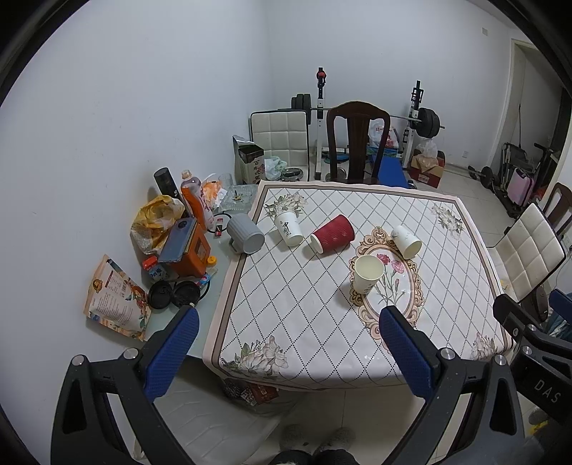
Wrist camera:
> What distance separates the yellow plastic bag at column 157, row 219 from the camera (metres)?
Depth: 0.533 m.
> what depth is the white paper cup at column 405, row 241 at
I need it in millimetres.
Approximately 553 mm.
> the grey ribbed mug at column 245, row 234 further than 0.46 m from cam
yes
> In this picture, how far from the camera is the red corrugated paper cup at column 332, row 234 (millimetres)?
The depth is 579 mm.
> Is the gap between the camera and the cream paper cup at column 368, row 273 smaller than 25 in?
yes
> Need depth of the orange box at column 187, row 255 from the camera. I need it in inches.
Depth: 20.2 in.
